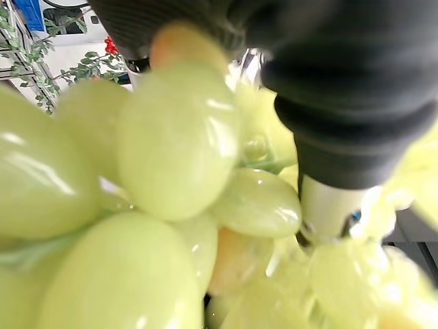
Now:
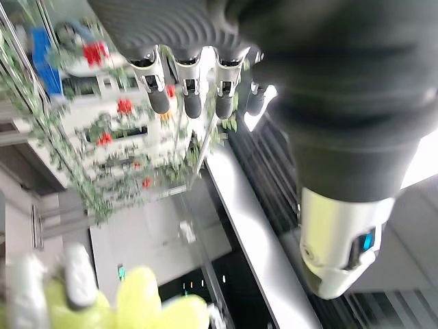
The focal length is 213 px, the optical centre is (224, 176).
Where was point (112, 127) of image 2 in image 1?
[101, 68]
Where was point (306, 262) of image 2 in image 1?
moved
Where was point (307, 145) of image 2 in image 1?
on the gripper
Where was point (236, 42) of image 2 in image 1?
on the gripper
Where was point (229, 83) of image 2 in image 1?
moved
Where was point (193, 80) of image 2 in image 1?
moved
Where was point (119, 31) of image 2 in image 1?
on the gripper
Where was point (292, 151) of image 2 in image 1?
on the gripper
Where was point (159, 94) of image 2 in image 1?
moved
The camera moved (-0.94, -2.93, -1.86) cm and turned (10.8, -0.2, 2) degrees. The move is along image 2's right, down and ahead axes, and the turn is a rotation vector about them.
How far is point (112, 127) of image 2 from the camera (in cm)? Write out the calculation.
In image 1: (101, 68)
Lens distortion: small
With the camera's turn undone = (101, 68) rotated by (-10.8, 0.2, -2) degrees = (108, 119)
Shift in y = 119 − 127 = -8 px, too small to triangulate
Depth ≈ 108.1 cm
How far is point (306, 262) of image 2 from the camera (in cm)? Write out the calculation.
In image 1: it moved, so can't triangulate
Depth ≈ 10.9 cm
